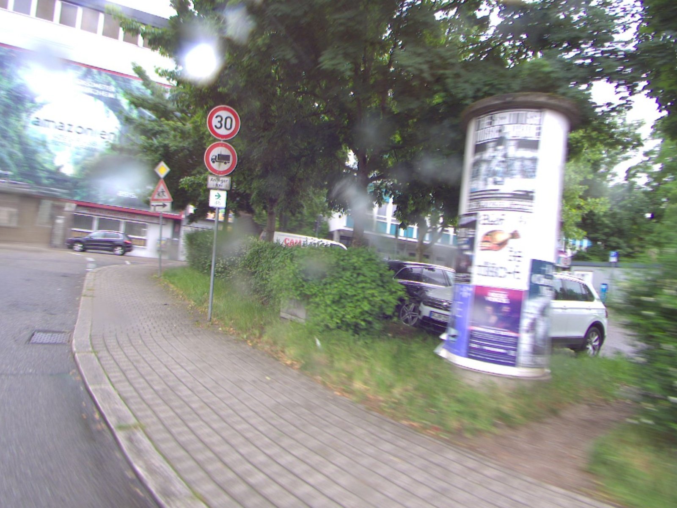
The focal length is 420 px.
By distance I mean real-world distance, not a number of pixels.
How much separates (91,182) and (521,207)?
33.6 meters

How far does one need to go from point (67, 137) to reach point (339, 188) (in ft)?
95.6

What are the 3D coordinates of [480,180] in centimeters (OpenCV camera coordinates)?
(172, -86, 510)

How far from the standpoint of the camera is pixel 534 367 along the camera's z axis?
474cm

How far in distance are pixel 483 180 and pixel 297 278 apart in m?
3.17

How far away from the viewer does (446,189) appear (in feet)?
26.4

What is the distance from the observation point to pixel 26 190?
29495 mm

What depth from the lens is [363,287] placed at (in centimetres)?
623

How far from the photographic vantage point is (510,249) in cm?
484

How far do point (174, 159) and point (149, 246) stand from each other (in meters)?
19.8

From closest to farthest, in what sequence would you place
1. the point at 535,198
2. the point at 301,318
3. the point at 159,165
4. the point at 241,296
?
the point at 535,198 < the point at 301,318 < the point at 241,296 < the point at 159,165

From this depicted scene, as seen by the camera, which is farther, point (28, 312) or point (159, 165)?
point (159, 165)

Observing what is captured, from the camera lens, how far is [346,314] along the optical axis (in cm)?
621

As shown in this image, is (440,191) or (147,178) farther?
(147,178)

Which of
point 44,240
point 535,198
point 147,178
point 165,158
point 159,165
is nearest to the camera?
point 535,198

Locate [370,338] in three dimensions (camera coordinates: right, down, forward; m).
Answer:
(0.49, 1.25, 6.35)

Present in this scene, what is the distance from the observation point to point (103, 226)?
106ft

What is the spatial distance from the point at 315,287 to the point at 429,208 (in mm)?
4485

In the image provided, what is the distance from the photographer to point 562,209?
5.07 metres

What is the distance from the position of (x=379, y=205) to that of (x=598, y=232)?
35.6 meters

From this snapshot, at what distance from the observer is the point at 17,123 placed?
96.2 ft

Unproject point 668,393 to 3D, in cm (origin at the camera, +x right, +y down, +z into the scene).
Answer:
(261, 106, 330)

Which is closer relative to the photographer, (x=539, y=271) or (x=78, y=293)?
(x=539, y=271)
